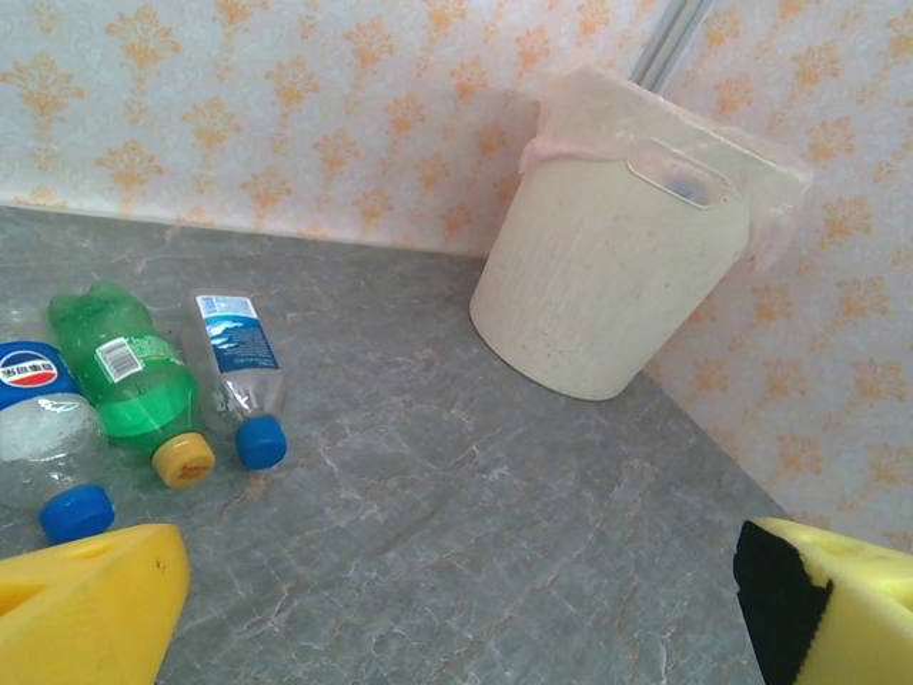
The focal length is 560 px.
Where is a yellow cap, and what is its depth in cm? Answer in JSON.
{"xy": [186, 457], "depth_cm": 31.8}
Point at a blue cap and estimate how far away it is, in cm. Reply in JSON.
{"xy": [80, 513], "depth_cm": 28.1}
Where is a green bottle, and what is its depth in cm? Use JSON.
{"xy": [131, 374], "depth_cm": 32.9}
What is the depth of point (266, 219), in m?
0.676
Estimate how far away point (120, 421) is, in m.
0.326
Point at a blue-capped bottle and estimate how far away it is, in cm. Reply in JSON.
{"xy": [230, 356], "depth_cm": 38.0}
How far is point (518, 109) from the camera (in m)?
0.760
